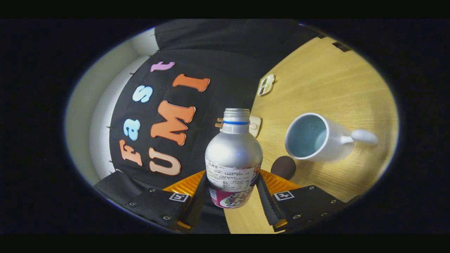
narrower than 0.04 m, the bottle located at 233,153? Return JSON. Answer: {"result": false}
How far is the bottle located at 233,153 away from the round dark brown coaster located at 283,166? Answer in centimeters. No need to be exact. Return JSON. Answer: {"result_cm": 24}
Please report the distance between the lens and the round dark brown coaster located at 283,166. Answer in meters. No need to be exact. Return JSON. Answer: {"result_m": 0.27}
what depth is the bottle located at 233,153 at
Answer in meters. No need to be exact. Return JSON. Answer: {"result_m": 0.10}
